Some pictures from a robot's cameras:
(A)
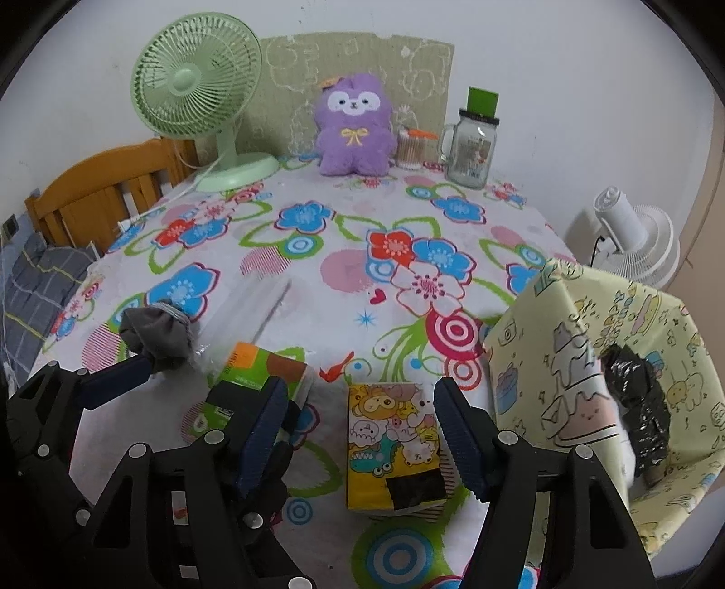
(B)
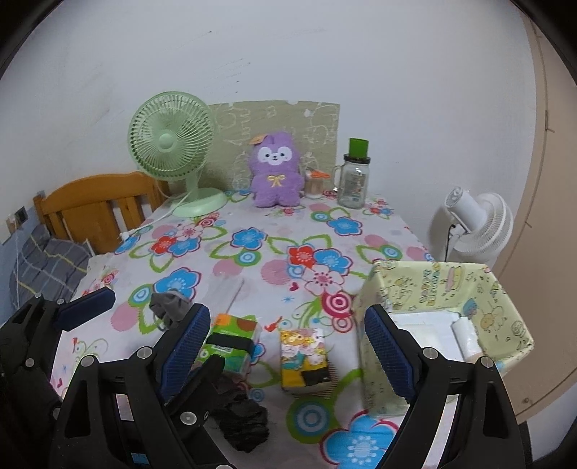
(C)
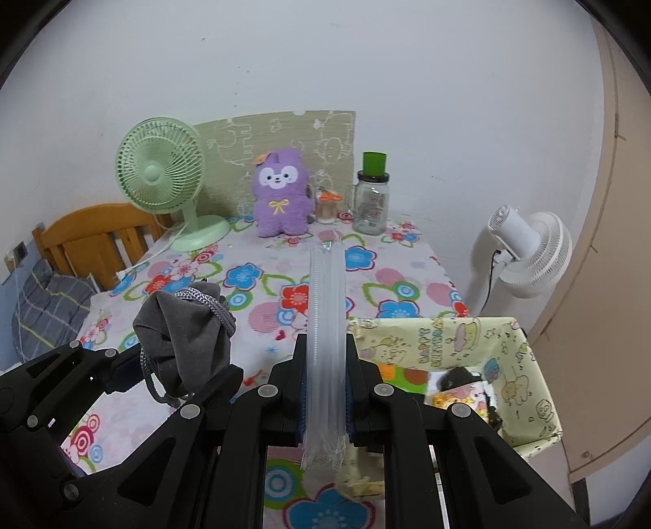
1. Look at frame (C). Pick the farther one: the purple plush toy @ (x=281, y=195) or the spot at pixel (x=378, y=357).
purple plush toy @ (x=281, y=195)
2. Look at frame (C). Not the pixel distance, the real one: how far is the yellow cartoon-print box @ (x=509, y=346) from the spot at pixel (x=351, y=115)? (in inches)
23
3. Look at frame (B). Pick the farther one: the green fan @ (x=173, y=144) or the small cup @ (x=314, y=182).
small cup
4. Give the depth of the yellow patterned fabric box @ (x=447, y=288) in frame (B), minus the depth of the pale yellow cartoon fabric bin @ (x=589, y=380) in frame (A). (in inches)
6
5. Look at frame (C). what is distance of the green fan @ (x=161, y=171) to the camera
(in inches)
15
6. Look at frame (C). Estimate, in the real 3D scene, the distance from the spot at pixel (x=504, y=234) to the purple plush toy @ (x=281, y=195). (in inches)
23
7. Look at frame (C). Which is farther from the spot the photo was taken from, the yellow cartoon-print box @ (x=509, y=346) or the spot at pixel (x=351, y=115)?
spot at pixel (x=351, y=115)
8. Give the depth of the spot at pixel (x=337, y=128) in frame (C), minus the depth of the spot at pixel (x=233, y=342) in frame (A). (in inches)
14
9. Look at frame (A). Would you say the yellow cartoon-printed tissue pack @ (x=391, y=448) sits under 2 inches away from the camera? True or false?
false
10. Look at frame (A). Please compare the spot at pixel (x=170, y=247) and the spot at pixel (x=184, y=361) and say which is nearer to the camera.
spot at pixel (x=184, y=361)
